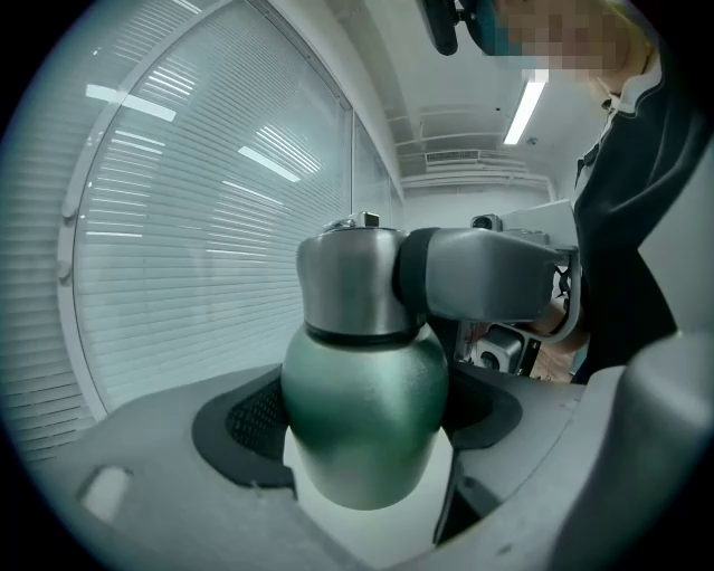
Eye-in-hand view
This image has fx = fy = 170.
Camera-to-pixel 245,259 range in centimetres? Round it. Leave out the unit. 44
What depth would a depth sensor at the camera report for pixel 205,272 in centimetres? Round it. Leave out the unit. 33
How far is pixel 323,212 from where the picture was taken in centimetres? Round it. Leave out the unit. 78
Tell me the distance from the viewpoint to pixel 313,163. [centimetres] Round it. Leave out the unit. 68
